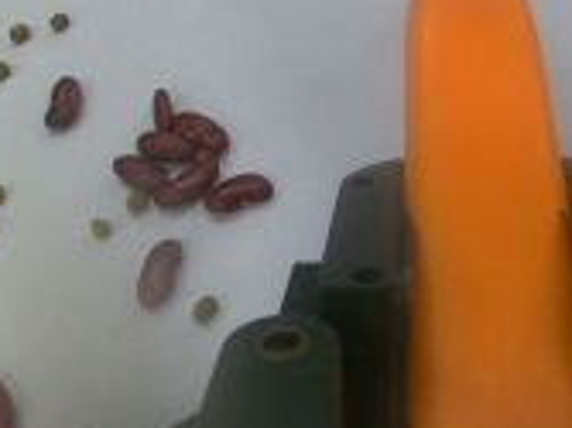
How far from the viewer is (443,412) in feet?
0.25

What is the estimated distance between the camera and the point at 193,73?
8.18 inches

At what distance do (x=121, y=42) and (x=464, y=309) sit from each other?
0.16 metres

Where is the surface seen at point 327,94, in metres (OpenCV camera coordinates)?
(0.011, -0.032, 0.197)

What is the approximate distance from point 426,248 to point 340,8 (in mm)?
145

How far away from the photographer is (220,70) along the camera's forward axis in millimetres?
207

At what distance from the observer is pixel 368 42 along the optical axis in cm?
20.5

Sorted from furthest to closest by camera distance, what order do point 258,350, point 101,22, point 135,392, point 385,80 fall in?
point 101,22
point 385,80
point 135,392
point 258,350

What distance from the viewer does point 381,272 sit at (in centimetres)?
7.7

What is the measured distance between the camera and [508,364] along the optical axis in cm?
7.5

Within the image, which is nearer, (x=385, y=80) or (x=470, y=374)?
(x=470, y=374)

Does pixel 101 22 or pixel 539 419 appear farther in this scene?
pixel 101 22

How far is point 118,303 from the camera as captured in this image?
6.91 inches

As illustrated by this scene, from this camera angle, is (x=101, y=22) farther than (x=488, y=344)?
Yes

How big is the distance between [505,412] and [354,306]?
0.060 ft

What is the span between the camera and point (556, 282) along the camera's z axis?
3.07 inches

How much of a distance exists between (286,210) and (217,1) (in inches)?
3.01

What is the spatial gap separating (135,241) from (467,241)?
11.7 cm

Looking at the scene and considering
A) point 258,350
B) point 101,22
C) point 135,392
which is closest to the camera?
point 258,350

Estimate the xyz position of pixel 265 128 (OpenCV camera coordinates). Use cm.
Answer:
(-0.5, -2.2, 19.5)

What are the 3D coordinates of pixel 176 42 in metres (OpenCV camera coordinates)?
(-0.030, -0.048, 0.215)

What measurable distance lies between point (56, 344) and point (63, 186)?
0.04 metres

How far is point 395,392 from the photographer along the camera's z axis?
0.249 feet
